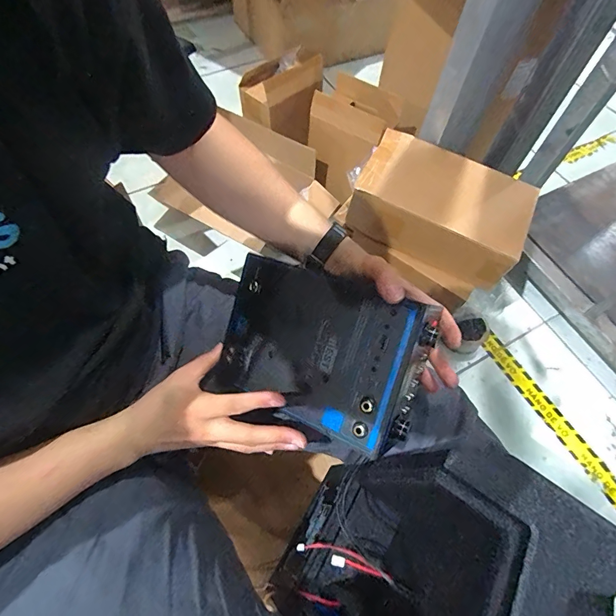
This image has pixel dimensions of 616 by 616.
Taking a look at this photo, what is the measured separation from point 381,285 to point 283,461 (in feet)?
1.69

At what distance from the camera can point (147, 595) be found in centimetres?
34.0

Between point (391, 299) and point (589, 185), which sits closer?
point (391, 299)

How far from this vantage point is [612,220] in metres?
0.96

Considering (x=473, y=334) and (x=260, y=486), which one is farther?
(x=473, y=334)

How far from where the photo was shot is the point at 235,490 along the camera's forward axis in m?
0.71

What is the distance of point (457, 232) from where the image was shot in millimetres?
639

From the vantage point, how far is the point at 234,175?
427 millimetres

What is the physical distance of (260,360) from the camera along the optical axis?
1.416ft

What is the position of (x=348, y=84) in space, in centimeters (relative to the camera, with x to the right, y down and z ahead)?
(8.7, -48.8, 86.1)

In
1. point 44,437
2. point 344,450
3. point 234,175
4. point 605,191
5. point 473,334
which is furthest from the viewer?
point 605,191

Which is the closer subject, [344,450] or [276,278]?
[276,278]

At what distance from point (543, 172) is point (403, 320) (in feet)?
2.00

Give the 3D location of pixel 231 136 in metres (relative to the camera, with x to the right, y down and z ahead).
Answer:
(-0.081, -0.183, 0.420)

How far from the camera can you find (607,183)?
1.02 meters

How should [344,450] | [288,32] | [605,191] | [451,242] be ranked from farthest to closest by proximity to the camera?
[288,32]
[605,191]
[451,242]
[344,450]

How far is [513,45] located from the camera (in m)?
0.61

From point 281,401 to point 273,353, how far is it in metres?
0.07

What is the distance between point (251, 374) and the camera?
0.44m

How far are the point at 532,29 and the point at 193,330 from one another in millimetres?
660

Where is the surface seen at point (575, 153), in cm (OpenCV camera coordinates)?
(81.6, -47.2, 120.1)

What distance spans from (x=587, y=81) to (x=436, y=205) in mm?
320

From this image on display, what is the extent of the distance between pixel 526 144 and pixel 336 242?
20.25 inches
